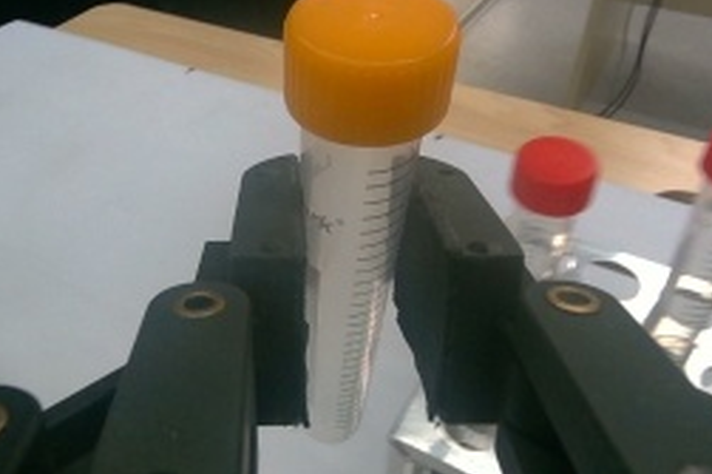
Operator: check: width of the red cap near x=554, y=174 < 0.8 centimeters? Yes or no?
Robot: No
